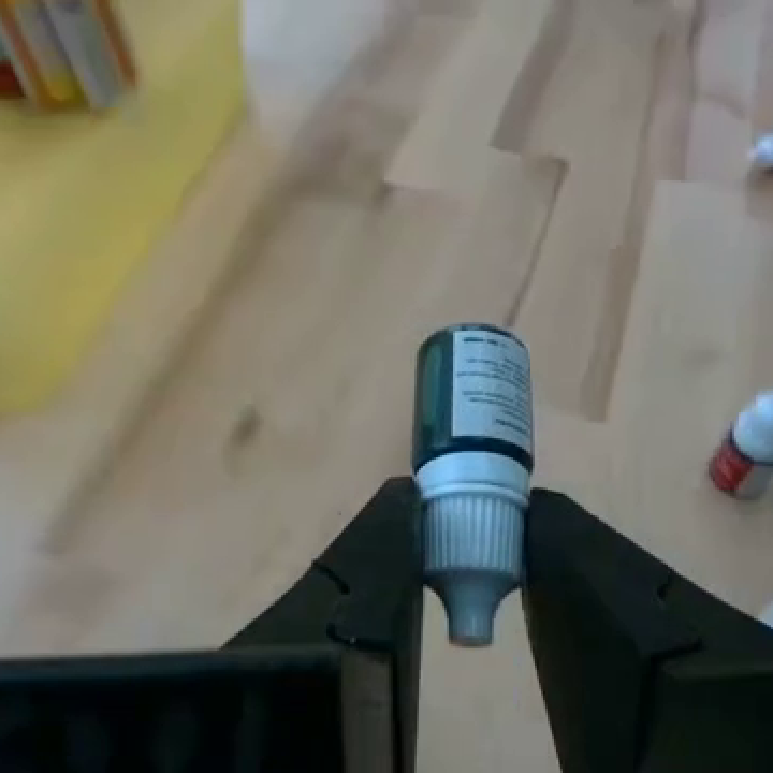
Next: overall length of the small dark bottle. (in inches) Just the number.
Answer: 2
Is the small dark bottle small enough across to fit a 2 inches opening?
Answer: yes
